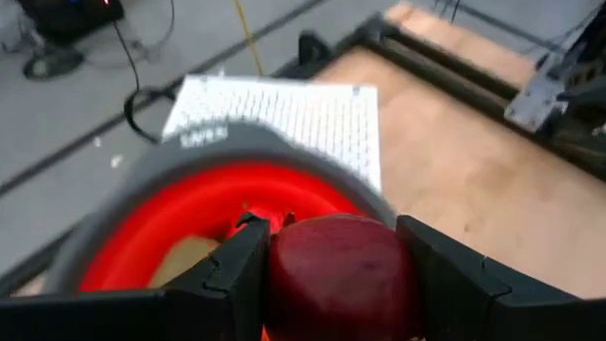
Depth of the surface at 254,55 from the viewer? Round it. 189 cm
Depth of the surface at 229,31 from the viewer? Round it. 203 cm
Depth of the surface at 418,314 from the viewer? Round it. 8 cm
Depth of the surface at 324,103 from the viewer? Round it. 35 cm
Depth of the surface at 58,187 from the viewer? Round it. 144 cm
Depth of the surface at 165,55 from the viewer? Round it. 192 cm
